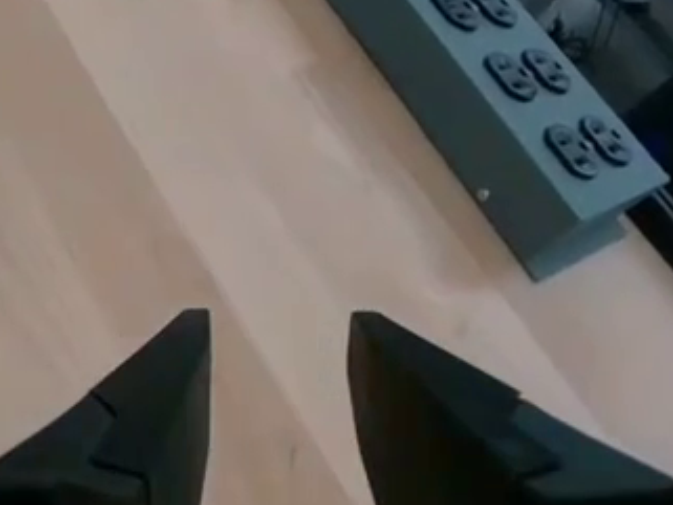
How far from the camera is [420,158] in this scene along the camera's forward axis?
0.371m

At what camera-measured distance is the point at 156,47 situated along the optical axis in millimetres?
302

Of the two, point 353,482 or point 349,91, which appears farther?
point 349,91

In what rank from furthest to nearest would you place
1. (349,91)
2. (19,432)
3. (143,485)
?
(349,91), (19,432), (143,485)

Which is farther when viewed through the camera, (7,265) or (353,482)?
(353,482)

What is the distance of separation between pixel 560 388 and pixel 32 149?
25.5 cm

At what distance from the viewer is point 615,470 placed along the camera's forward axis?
0.066m

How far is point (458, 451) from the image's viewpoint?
0.238ft

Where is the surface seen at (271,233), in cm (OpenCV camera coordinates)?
(-2.8, -0.8, 28.3)

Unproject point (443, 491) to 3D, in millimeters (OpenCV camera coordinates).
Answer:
(11, 25, 76)

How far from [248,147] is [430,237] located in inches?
3.94

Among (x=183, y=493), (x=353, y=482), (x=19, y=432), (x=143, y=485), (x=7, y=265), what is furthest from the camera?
(x=353, y=482)

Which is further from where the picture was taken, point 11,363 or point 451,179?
point 451,179

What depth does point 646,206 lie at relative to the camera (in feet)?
1.477

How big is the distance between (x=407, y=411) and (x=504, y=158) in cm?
29.4

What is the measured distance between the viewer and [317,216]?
0.304 m

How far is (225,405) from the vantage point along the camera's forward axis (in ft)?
0.755

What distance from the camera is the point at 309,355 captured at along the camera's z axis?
0.262m

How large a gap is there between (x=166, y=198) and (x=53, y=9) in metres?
0.103

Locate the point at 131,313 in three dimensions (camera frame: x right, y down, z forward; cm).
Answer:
(-7.0, 2.1, 22.6)

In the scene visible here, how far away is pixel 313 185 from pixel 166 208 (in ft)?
0.260

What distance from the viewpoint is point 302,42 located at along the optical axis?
0.368 m

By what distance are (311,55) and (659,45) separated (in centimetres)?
247.9
